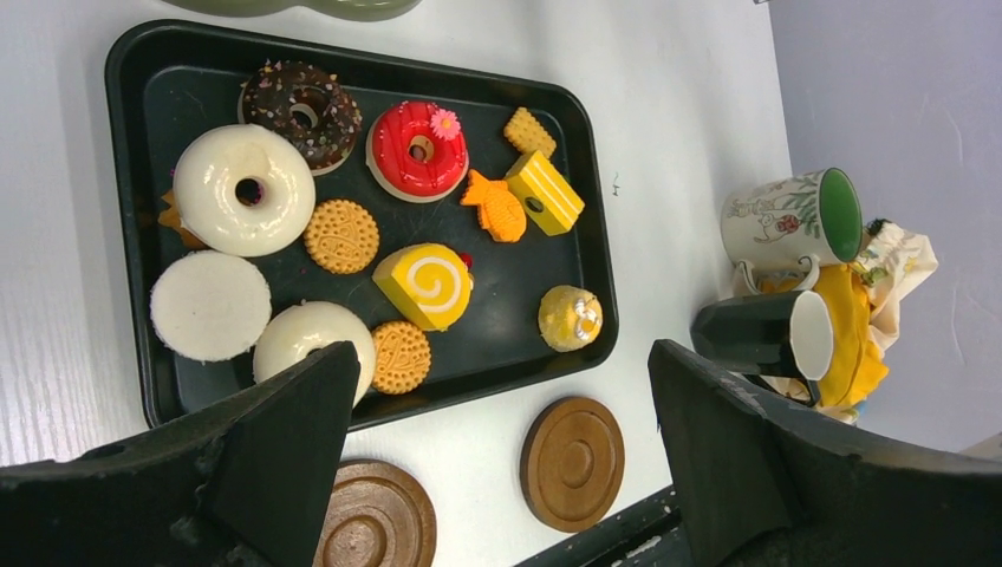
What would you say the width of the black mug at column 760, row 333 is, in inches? 2.9 in
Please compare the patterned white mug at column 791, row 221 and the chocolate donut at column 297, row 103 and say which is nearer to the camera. the chocolate donut
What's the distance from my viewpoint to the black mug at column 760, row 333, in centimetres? 47.4 cm
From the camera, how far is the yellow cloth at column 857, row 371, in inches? 20.6 in
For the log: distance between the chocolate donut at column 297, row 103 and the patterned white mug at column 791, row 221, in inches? 18.9 in
